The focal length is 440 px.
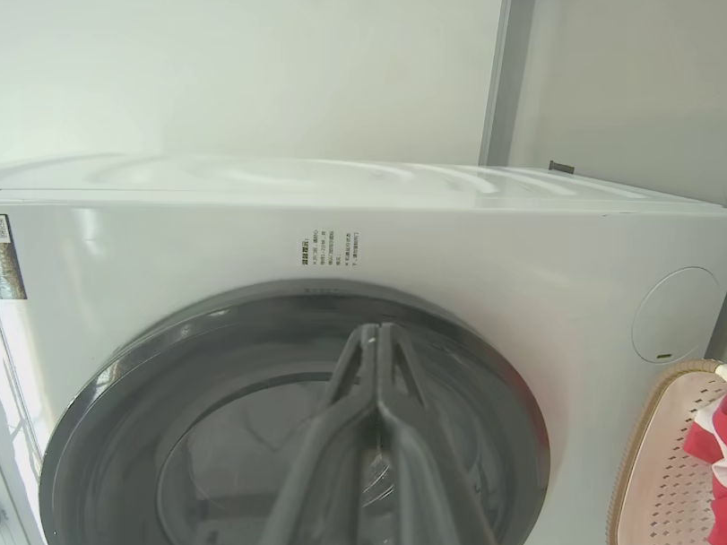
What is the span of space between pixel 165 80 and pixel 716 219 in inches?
36.88

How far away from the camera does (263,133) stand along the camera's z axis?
3.122ft

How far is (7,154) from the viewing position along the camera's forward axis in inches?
35.98

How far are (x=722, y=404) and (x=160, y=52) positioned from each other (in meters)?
1.03

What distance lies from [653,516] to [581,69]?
2.336 feet

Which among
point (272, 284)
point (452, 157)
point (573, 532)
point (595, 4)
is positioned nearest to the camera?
point (272, 284)

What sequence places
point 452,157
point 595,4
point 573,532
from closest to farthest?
point 573,532 → point 595,4 → point 452,157

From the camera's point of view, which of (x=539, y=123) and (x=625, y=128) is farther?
(x=539, y=123)

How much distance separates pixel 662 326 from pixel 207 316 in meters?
0.46

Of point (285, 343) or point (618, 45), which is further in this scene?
point (618, 45)

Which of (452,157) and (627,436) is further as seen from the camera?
(452,157)

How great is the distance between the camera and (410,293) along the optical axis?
0.40 meters

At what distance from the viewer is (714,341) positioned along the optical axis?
47.2cm

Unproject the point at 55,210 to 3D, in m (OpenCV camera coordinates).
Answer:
(-0.238, -0.047, 0.361)

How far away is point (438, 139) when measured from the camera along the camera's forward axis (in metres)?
0.98

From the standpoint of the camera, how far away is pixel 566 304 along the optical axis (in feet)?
1.40

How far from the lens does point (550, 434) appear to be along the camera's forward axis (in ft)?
1.55

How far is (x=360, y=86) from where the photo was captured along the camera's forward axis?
3.087ft

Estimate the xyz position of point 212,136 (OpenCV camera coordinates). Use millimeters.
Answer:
(-300, -271, 945)

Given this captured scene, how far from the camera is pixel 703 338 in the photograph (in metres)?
0.46

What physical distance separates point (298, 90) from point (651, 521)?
3.032 ft

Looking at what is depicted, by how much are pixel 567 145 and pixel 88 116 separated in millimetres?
915

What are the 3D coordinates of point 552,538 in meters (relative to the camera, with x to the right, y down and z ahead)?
(0.251, 0.352, 0.525)
